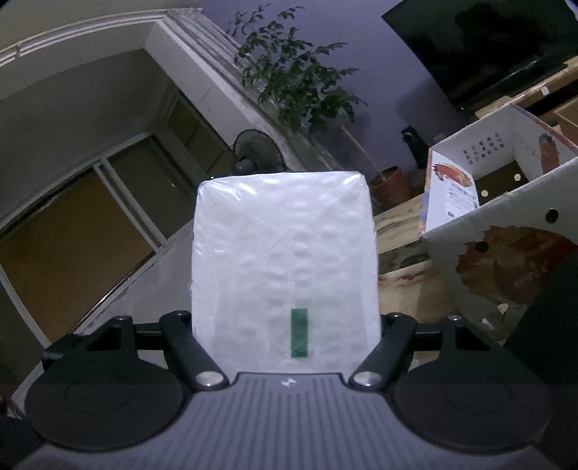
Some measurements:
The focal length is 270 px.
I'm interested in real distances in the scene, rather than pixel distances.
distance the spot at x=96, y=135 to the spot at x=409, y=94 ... 3.2 meters.
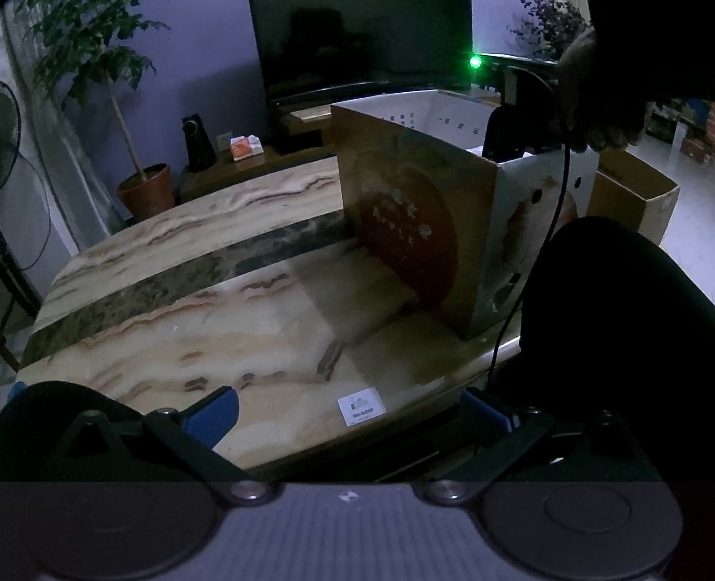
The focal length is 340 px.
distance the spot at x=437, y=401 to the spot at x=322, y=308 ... 0.2 meters.
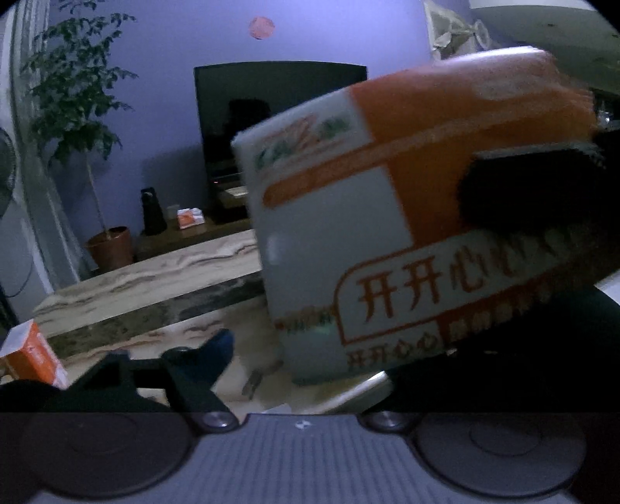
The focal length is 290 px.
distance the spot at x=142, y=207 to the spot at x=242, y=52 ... 1.2 meters.
